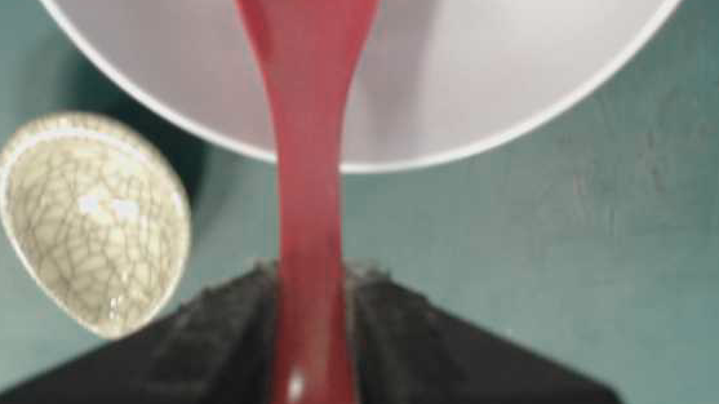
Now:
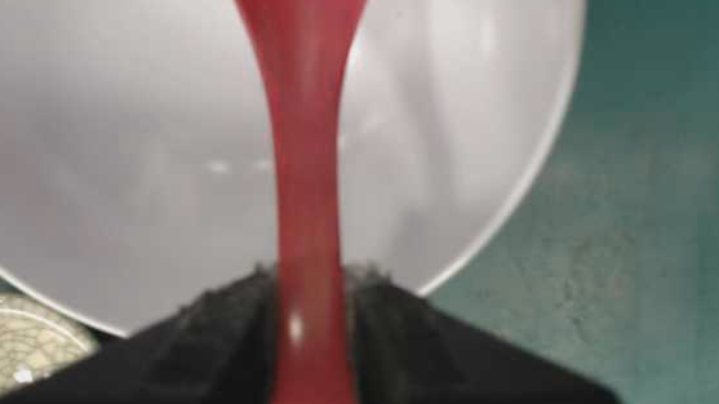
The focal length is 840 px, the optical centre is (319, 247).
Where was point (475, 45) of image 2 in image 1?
out of view
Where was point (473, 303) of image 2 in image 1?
[551, 150]
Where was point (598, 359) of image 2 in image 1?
[670, 214]
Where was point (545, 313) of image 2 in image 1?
[624, 163]
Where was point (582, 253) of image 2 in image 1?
[671, 100]
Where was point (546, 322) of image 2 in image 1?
[624, 173]
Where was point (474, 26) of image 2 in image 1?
out of view
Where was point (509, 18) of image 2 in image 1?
out of view
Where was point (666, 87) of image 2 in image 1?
out of view
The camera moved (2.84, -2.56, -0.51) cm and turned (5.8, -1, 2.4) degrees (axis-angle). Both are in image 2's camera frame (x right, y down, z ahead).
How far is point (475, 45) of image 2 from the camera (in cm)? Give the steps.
Same point in image 1: out of view, so can't triangulate
Depth by eye ≈ 19.5 cm
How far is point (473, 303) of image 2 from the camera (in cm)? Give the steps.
Same point in image 1: (551, 150)
Lens distortion: small
With the camera's turn undone = (551, 150) rotated by (-5.8, 1, -2.4) degrees = (563, 225)
Parallax in x = 563 − 473 = 90 px
Pixels from centre = 563 − 319 = 244 px
Depth = (focal length × move right − pixels from centre × move ahead) ÷ parallax = (840 × 2.84 − 244 × (-0.51)) ÷ 90 = (2385.6 − (-124.44)) ÷ 90 = 2510.04 ÷ 90 = 27.9 cm
